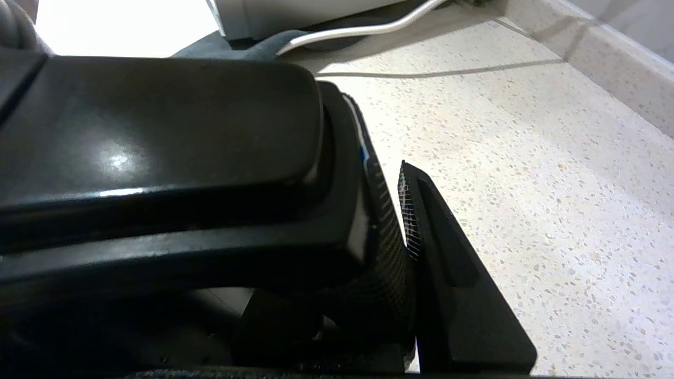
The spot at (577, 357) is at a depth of 22 centimetres.
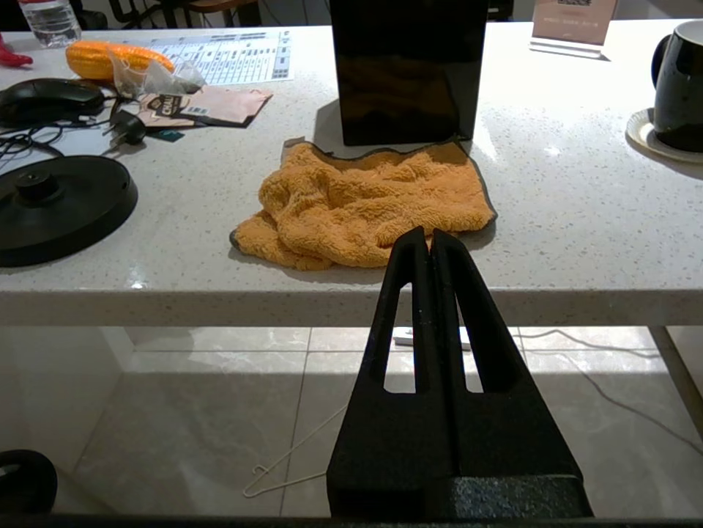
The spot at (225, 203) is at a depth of 46 centimetres.
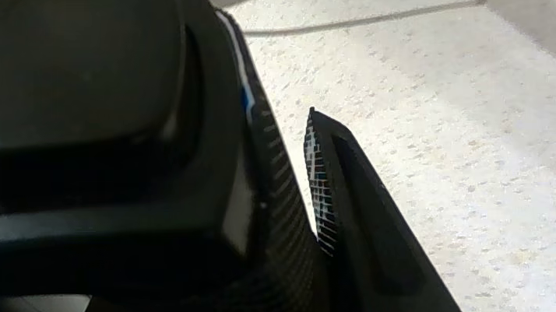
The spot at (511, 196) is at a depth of 36 centimetres.
